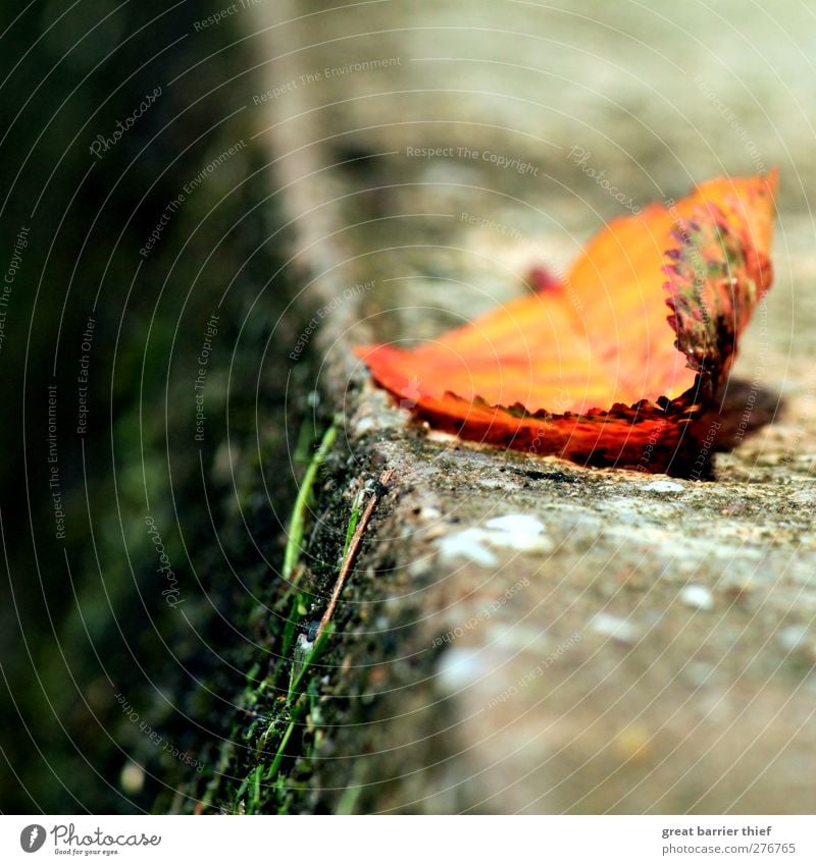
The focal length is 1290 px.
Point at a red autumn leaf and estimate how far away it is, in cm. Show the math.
Location: (606, 340)
Opposite edges: (435, 426), (768, 255)
Apparent size = sqrt((768 - 435)^2 + (426 - 255)^2) = 374 px
True size ≈ 5.2 cm
Distance = focal length * true size / apparent size = 1290 * 5.2 / 374 = 17.9 cm
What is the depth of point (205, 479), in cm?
21.4
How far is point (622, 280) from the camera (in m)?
0.193
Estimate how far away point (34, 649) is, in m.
0.259
